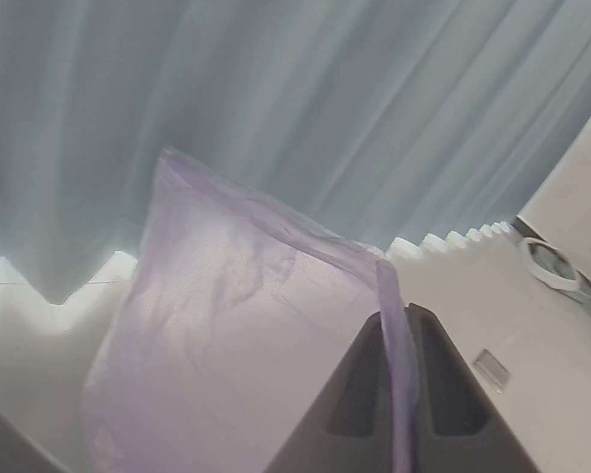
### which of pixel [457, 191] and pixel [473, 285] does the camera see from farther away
pixel [473, 285]

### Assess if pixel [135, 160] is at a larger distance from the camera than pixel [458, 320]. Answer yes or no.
no

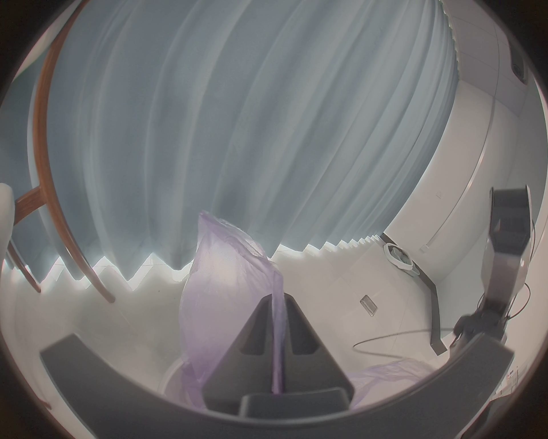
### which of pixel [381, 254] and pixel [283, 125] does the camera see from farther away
pixel [381, 254]

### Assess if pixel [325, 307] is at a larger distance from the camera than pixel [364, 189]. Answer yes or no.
no

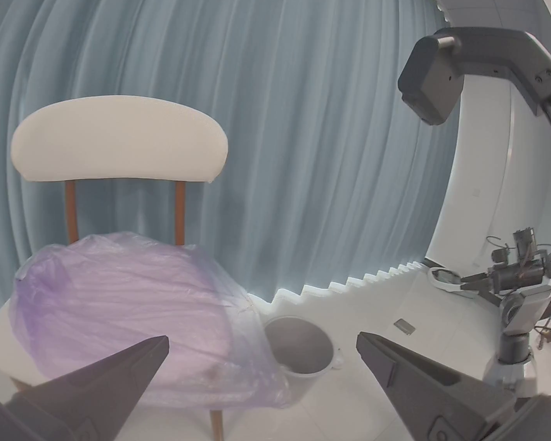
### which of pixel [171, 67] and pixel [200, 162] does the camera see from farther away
pixel [171, 67]

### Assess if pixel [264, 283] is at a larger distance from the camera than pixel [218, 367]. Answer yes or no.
yes

